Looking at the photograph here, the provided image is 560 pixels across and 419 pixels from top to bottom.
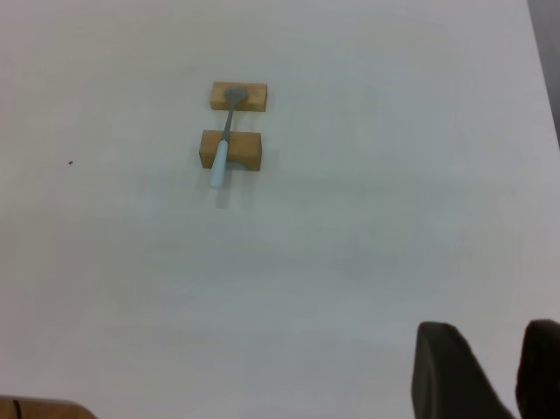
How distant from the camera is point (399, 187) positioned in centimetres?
54.2

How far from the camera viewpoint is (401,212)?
528mm

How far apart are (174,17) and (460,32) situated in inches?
13.73

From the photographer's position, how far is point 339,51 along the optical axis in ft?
2.09

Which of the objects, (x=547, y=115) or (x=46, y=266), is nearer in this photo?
(x=46, y=266)

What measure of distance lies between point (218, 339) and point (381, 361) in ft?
0.46

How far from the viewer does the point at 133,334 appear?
18.38 inches

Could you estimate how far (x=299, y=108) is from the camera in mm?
594

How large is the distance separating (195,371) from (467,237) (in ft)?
0.92

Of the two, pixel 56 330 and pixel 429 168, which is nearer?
pixel 56 330

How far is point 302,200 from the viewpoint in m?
0.53

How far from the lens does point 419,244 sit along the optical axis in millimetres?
511

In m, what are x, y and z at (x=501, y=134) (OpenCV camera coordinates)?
(0.236, -0.080, 0.576)

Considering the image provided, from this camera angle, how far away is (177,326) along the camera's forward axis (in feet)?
1.54

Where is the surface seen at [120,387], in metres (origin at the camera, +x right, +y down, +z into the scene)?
(-0.133, 0.148, 0.444)

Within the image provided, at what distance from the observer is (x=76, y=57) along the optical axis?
63.1cm

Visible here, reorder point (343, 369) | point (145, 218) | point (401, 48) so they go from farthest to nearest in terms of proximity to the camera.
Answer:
1. point (401, 48)
2. point (145, 218)
3. point (343, 369)

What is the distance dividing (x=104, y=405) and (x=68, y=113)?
1.050 ft

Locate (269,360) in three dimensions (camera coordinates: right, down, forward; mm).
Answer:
(-9, 130, 455)

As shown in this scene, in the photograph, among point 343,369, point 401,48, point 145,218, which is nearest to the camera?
point 343,369

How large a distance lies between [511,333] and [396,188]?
17.1 centimetres

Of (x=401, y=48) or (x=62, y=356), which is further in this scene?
(x=401, y=48)

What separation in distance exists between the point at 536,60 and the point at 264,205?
37.0 centimetres
